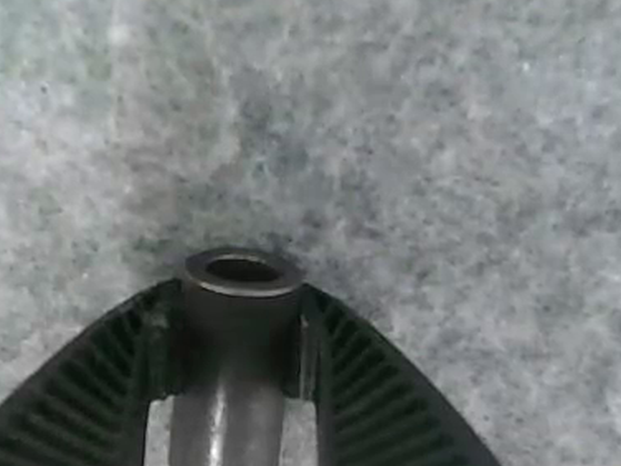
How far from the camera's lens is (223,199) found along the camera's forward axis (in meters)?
0.12

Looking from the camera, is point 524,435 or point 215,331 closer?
point 215,331

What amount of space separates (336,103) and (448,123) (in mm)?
18

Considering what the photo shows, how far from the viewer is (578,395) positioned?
5.15 inches

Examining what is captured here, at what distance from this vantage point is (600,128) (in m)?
0.12

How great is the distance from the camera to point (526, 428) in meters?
0.13

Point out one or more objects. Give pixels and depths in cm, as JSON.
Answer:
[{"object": "dark sleeve", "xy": [233, 402], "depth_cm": 11.2}]

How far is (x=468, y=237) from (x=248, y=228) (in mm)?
35

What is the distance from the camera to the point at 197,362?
11.2cm

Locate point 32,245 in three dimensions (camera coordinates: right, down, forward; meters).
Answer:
(-0.046, 0.002, 0.121)

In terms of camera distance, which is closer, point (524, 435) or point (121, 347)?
point (121, 347)

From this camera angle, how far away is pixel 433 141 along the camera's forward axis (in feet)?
0.38

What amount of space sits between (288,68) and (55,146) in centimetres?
3.9

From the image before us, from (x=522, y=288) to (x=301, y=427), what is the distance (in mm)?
45

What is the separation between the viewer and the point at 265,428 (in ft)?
0.38

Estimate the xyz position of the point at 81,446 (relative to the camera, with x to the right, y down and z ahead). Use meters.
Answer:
(-0.027, 0.026, 0.090)

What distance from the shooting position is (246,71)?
11.1 centimetres
